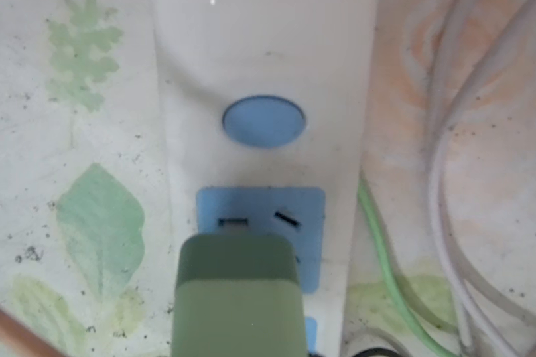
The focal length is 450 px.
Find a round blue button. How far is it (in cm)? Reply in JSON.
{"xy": [263, 121], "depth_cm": 10.7}
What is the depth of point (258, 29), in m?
0.098
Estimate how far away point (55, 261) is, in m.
0.163
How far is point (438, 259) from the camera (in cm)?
16.0
